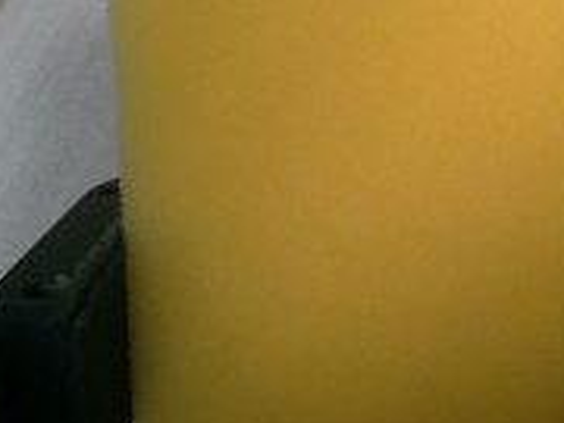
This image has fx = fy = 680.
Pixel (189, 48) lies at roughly 0.08 m from the camera.
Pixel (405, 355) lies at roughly 0.08 m from the camera.
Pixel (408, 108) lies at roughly 0.07 m from the camera.
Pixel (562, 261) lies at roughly 0.07 m from the camera.
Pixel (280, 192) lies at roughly 0.08 m from the camera.
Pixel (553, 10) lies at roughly 0.07 m from the camera.
